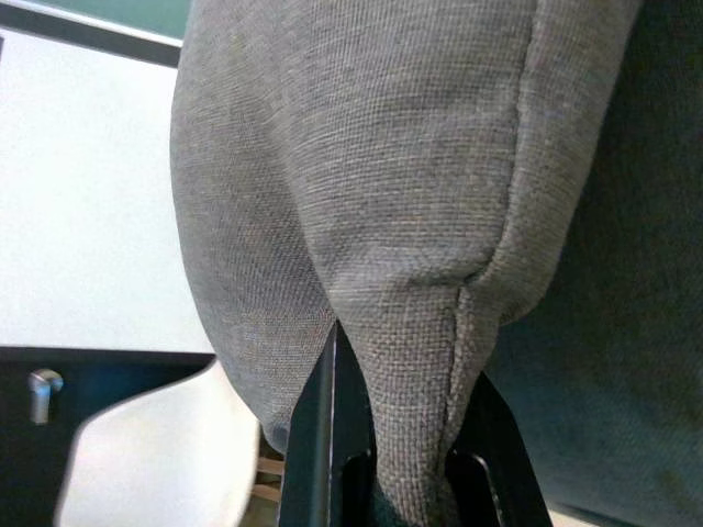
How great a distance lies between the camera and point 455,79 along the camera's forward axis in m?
0.064

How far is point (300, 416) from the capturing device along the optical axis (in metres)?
0.077

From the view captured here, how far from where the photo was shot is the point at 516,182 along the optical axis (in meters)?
0.061

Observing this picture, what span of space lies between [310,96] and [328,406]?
0.170 feet

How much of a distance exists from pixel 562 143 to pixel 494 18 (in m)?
0.020

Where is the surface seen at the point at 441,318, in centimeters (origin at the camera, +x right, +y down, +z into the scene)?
(1.2, 0.8, 6.2)

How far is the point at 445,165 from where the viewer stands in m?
0.064

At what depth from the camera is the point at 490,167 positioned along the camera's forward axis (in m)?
0.062

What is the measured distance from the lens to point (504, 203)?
0.061 m

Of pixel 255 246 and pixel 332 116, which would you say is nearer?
pixel 332 116

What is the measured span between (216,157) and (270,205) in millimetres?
22

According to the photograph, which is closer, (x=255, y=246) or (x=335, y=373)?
(x=335, y=373)

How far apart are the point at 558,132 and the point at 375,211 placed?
28 mm

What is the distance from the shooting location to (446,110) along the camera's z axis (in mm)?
64

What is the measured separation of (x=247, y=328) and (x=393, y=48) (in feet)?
0.290

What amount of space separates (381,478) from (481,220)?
3.9cm

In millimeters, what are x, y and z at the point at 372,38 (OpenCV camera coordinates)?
(3, -33, 68)

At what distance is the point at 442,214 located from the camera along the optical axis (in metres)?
0.063

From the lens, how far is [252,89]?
4.03 inches

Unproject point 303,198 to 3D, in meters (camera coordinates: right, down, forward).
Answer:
(-0.008, -0.010, 0.077)

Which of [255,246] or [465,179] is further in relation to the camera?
[255,246]
